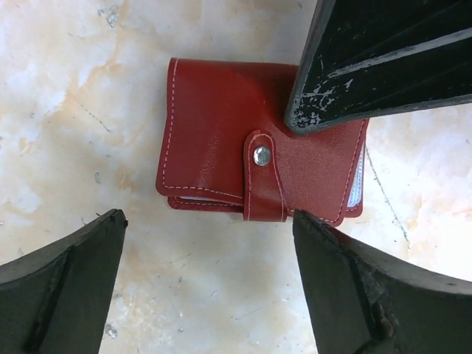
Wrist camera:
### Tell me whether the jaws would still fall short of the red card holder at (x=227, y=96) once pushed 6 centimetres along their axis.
No

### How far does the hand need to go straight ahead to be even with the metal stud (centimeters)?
2.4 centimetres

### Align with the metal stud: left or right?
Right

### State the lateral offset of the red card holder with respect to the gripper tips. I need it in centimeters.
0.9 centimetres to the right

